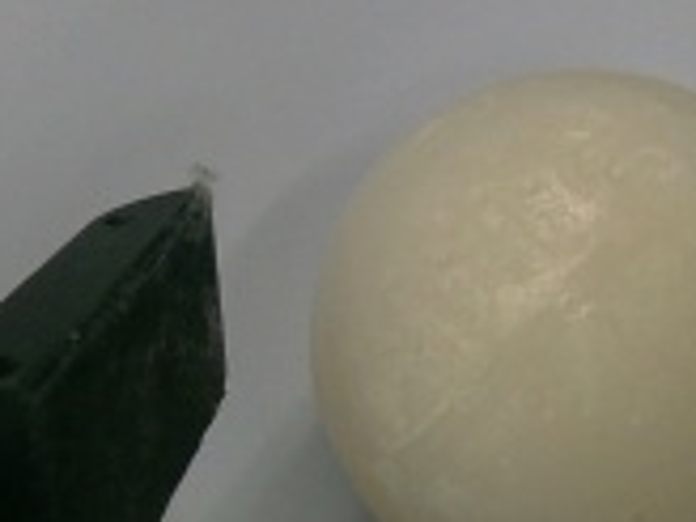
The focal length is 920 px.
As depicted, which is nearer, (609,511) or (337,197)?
(609,511)

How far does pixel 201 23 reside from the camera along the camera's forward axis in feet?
0.541

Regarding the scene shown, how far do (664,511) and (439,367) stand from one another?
0.094 feet

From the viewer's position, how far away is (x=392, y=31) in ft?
0.523

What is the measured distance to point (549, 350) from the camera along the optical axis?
10.2 centimetres

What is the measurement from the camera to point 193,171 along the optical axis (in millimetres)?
154

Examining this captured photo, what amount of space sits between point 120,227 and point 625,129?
5.9 cm

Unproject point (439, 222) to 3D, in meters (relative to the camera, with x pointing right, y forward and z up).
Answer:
(0.011, 0.109, 0.005)

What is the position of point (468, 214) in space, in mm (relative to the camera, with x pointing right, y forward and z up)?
(14, 108, 6)

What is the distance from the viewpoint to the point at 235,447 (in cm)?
13.7

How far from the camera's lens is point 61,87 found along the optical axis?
0.164 meters

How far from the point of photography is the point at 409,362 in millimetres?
104

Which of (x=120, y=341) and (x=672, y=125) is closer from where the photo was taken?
(x=120, y=341)

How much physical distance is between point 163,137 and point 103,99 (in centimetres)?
1.4

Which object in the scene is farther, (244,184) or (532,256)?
(244,184)

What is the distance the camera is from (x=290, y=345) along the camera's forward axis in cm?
14.2

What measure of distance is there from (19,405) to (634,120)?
7.6 centimetres

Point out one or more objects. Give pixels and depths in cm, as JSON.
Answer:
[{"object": "cream ball", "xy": [587, 341], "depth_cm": 10.1}]
